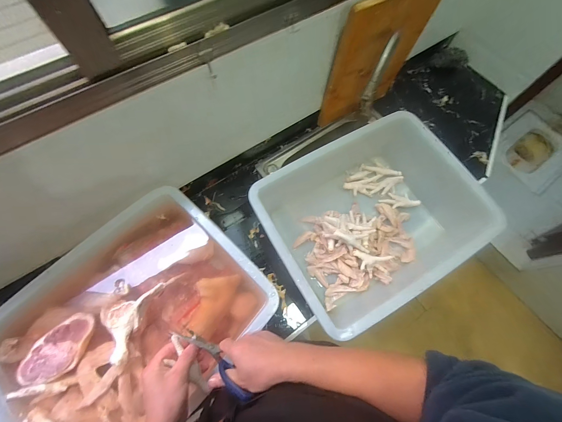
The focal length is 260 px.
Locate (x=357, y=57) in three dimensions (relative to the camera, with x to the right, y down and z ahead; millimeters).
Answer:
(180, -361, 613)

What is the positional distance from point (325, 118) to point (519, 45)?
0.660m

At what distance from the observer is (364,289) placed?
2.145ft

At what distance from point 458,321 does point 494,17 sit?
128.8cm

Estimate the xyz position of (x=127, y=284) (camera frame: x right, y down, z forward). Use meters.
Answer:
(-0.315, 0.151, 0.533)

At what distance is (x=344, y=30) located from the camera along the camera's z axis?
0.538 metres

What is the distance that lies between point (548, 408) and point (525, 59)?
3.477ft

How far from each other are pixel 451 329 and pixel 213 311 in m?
1.297

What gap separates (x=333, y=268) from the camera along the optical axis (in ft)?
2.165

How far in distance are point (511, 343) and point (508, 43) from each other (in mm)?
1310

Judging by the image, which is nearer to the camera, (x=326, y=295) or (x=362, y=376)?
(x=362, y=376)

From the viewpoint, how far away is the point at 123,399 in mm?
482

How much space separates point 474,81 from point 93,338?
4.382 ft

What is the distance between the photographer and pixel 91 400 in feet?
1.535

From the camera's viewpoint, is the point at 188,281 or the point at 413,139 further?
the point at 413,139

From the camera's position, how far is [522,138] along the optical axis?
173.6cm

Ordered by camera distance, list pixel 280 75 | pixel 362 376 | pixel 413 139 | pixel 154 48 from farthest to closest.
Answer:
pixel 413 139
pixel 280 75
pixel 154 48
pixel 362 376

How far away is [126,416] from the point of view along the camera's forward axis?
0.478 m

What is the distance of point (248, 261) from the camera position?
21.34 inches

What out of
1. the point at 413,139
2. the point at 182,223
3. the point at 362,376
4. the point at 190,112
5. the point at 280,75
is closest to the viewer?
the point at 362,376

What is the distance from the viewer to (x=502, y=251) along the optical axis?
1366 millimetres

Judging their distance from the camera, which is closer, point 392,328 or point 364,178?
point 364,178

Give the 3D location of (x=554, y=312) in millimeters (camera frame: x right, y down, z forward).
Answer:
(1274, 473, 1207)
